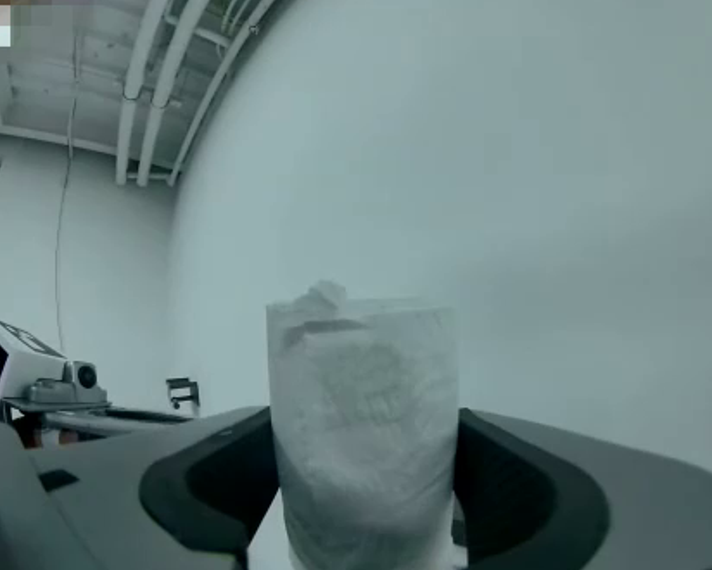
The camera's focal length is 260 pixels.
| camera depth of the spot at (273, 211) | 20 inches. |
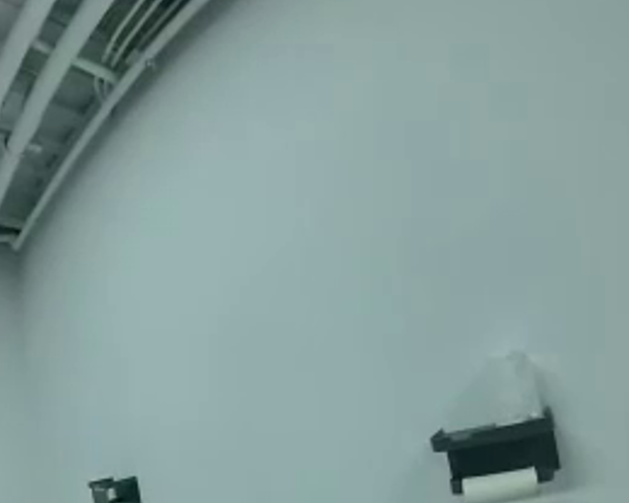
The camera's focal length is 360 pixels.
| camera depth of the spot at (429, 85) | 30 inches. |
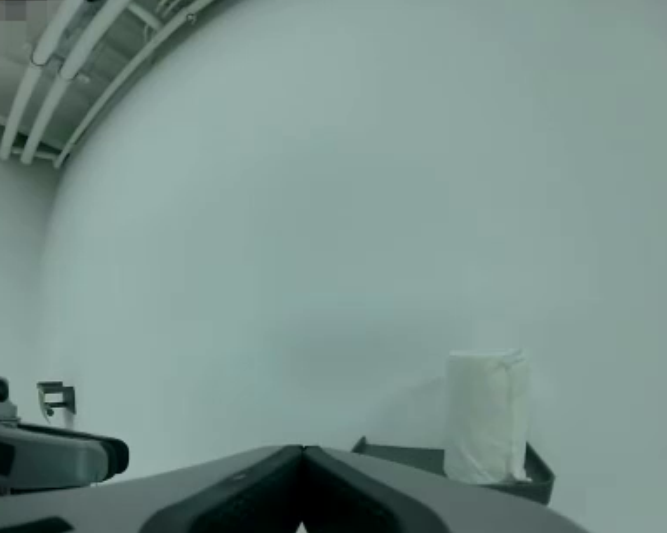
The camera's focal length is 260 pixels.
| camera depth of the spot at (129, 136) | 32 inches. |
